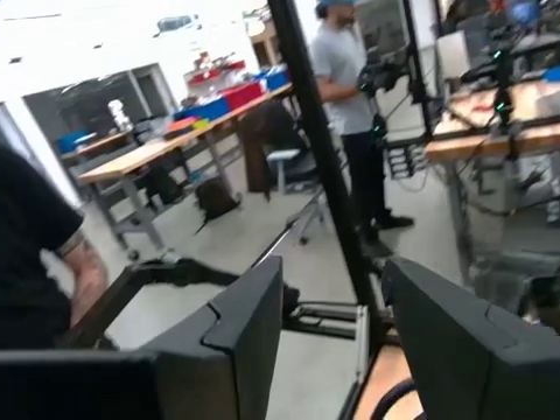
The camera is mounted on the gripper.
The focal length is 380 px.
Estimate the distance that separates point [405, 137] and point [277, 117]. In cm, please. A rough figure will do. Say it as you would aloud.
=> One hundred thirty centimetres.
Determine the distance from point [427, 373] to point [319, 280]. In cm, please. A rough figure will do. Say it as you would aloud.
=> Two hundred sixty-two centimetres.
how far is it point [467, 299] to point [485, 383]
In cm, please. A rough figure will do. Say it as you would aloud.
=> Two centimetres.
camera to point [319, 280] distance pls
In cm, please. A rough figure will do. Say it as you would aloud.
=> Two hundred sixty-four centimetres.
point [277, 117] further than 440 centimetres from cam
=> No.
How far back from the lens is point [405, 137] (cm)? A rough figure will do. Say it as you would aloud.
=> Two hundred seven centimetres.
